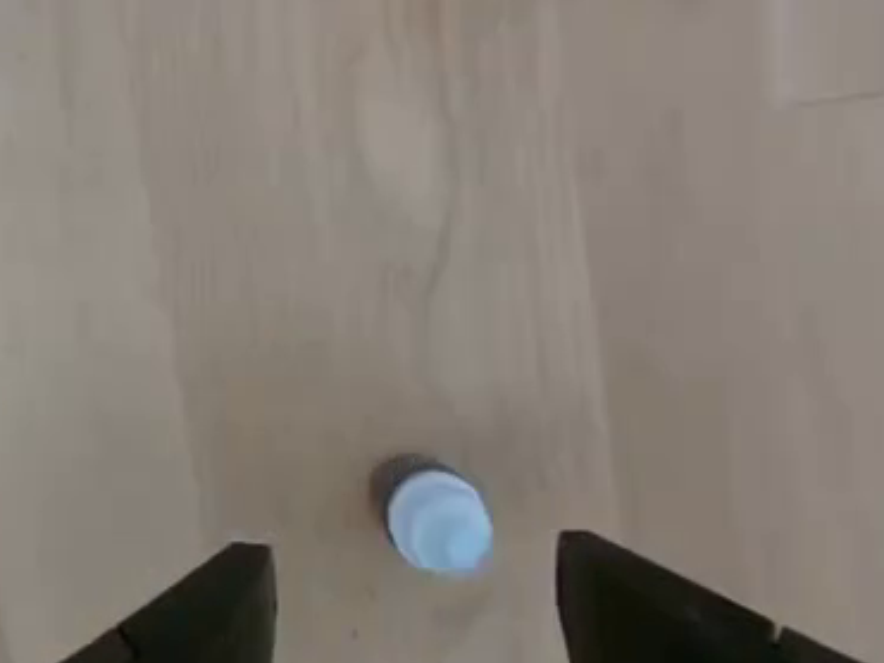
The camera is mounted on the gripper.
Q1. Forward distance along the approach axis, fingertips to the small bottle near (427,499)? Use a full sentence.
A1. Depth-wise, along the approach, the small bottle near (427,499) lies in front of the fingers by 22 mm.

